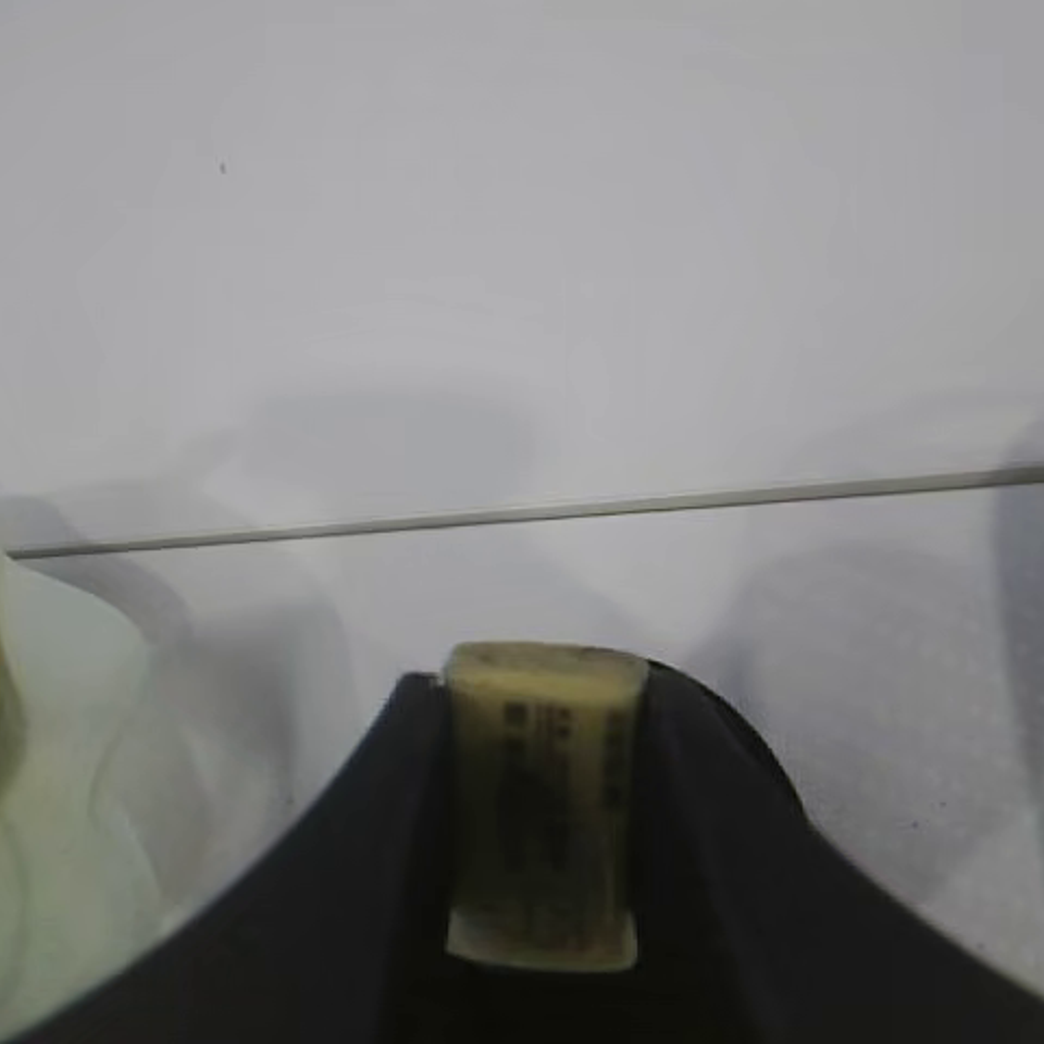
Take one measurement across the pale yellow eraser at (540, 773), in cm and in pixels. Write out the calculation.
Real span ≈ 3.3 cm
Endpoints: (533, 971), (546, 645)
Span in the image = sqrt((546 - 533)^2 + (971 - 645)^2) = 326 px
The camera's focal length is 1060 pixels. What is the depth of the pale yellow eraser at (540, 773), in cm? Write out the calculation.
Distance = focal length * real span / span in the image = 1060 * 3.3 / 326 = 10.7 cm
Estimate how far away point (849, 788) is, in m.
0.275
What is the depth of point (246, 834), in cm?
29.7
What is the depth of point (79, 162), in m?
0.452
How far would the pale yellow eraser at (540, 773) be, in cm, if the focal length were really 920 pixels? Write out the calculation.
Distance = focal length * real span / span in the image = 920 * 3.3 / 326 = 9.3 cm
